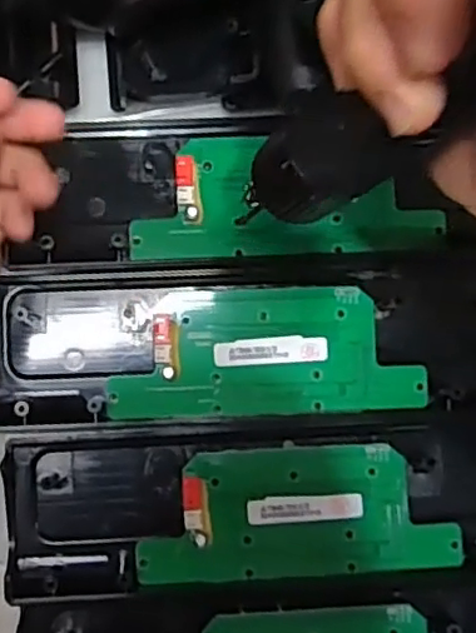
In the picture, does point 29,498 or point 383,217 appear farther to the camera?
point 383,217

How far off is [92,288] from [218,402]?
0.075 metres

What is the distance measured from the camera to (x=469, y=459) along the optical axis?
33.5 cm

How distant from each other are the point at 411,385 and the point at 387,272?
0.052 meters

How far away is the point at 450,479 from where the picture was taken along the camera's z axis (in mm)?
334

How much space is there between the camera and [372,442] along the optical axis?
0.324m

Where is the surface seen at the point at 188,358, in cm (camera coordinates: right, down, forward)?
(-2.3, 1.9, 31.2)

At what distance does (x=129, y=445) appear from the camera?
313mm

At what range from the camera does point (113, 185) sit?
32.5cm

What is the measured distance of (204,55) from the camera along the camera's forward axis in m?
0.329

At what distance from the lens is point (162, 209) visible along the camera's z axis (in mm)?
328

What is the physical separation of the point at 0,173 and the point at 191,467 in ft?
0.473

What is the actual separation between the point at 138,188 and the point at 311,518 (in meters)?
0.165

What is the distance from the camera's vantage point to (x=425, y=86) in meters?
0.168

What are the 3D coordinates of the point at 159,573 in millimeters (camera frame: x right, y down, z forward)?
(-34, 110, 301)

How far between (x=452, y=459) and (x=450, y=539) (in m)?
0.035

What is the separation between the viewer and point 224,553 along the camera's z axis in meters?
0.306

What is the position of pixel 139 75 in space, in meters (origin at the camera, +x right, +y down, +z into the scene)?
(-0.047, -0.110, 0.334)

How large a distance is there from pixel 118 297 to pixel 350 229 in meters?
0.107
